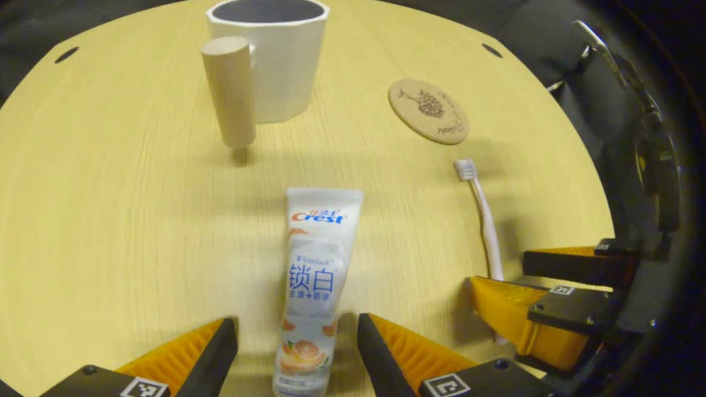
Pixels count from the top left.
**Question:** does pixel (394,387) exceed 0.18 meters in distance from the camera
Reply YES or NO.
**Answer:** NO

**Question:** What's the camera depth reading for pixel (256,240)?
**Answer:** 0.163 meters

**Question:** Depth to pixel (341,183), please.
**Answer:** 0.199 meters

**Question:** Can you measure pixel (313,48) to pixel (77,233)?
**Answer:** 0.250 meters

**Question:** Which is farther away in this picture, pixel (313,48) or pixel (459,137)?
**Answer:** Pixel (459,137)

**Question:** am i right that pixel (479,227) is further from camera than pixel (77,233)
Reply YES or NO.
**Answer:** YES

